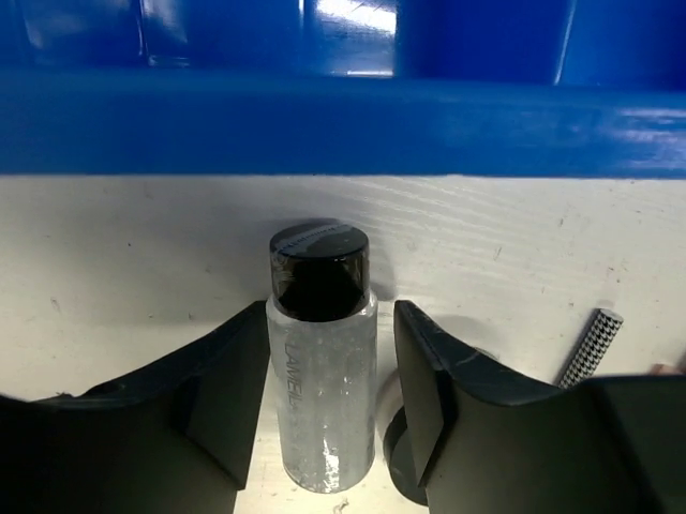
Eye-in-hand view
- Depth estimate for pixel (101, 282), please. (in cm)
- Pixel (101, 282) sits about 13.8 centimeters away.
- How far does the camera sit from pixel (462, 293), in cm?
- Around 16.0 centimeters.
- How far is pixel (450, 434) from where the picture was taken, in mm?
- I'd say 69 millimeters.
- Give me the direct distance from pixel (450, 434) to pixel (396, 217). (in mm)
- About 86 millimeters.
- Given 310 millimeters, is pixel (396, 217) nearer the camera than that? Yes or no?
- Yes
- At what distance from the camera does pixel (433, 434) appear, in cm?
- Maybe 8.0 centimeters.
